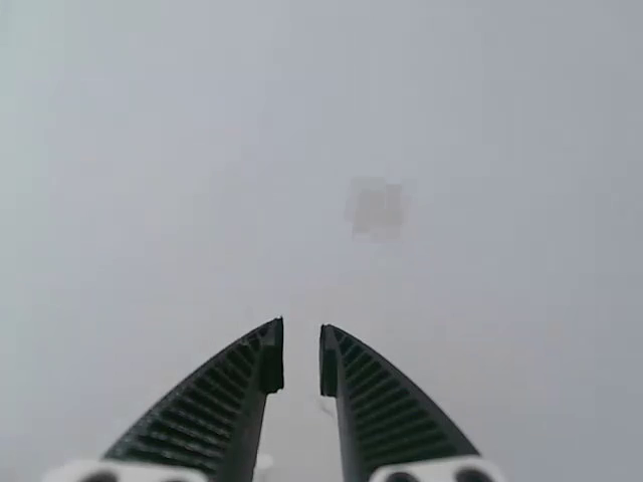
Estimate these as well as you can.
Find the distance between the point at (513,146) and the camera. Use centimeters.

52.2 cm.

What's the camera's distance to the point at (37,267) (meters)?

0.575 m.

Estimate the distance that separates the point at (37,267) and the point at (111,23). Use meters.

0.325 m.

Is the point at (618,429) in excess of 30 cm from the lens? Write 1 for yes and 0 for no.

1

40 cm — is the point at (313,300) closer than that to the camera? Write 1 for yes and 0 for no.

0

